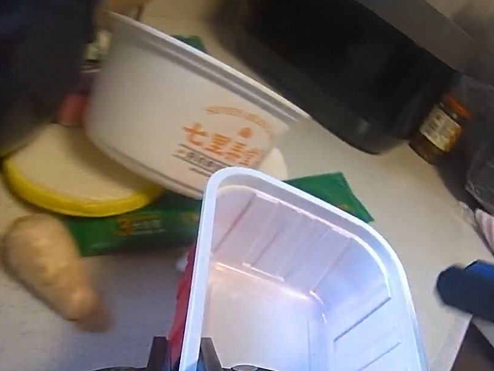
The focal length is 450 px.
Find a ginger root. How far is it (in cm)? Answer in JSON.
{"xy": [49, 263], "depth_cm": 20.8}
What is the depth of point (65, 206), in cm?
25.4
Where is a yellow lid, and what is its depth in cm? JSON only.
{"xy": [73, 179], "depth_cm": 26.4}
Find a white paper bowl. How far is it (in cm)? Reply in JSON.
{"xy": [176, 125], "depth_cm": 23.4}
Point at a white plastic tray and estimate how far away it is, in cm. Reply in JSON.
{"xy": [296, 300], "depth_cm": 23.5}
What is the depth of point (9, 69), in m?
0.20
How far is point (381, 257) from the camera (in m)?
0.21
